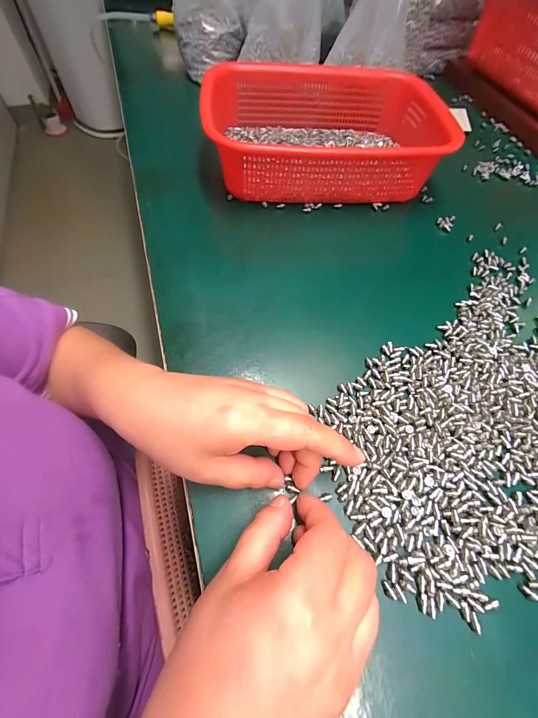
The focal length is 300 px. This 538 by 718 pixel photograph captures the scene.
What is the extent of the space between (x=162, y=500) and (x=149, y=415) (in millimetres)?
228

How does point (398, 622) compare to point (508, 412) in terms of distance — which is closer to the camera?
point (398, 622)

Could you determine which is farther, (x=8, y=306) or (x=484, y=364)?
(x=484, y=364)

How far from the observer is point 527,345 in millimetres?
279

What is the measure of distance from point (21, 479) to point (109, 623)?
11.6 cm

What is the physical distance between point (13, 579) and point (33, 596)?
15mm

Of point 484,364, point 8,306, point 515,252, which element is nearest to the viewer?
point 8,306

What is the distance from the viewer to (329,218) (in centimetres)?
36.7

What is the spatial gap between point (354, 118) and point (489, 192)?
0.221m

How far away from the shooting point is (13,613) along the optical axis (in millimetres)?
154

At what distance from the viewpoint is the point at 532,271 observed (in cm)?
33.3

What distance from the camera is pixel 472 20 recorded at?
53.3 centimetres

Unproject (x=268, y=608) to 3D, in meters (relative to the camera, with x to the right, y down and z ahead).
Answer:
(0.000, 0.108, 0.130)

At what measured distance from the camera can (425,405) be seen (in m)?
0.240

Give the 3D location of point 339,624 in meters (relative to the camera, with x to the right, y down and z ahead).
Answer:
(0.031, 0.117, 0.133)

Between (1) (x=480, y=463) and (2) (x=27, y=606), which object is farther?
(1) (x=480, y=463)

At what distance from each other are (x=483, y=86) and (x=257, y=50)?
0.394 meters

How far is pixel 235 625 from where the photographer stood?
13.0 centimetres

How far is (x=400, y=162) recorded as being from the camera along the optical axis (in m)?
0.322

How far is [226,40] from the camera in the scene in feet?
1.600

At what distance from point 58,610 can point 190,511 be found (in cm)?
8.5

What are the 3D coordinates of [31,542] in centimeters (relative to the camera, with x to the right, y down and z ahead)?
(-13.6, 10.5, 17.2)

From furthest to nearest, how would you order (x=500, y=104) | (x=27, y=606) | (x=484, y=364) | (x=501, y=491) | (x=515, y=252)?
1. (x=500, y=104)
2. (x=515, y=252)
3. (x=484, y=364)
4. (x=501, y=491)
5. (x=27, y=606)
